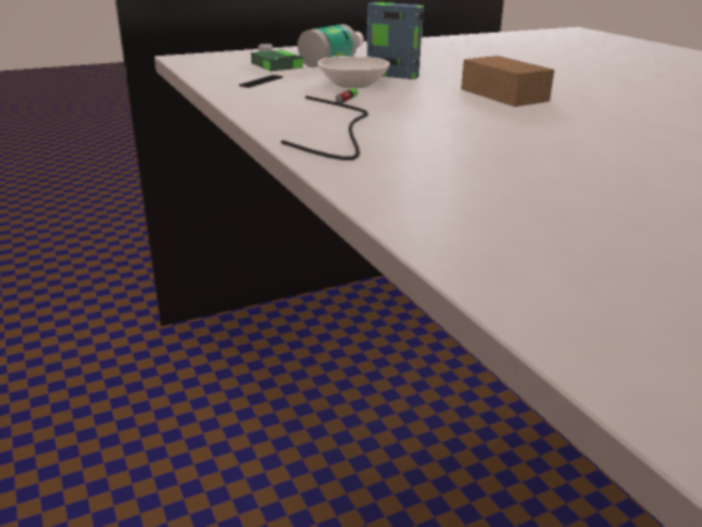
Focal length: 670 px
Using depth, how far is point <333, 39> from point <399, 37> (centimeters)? 14
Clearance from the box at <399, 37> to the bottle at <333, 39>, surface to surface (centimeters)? 7
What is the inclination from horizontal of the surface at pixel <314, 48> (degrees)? 90
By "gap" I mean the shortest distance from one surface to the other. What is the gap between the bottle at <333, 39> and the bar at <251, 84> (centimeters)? 10
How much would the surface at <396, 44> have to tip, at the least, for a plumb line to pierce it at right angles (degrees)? 90
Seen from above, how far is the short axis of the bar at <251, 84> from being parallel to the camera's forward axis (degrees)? 59
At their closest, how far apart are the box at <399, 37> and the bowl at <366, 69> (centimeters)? 2
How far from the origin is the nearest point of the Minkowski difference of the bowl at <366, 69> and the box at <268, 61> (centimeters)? 10
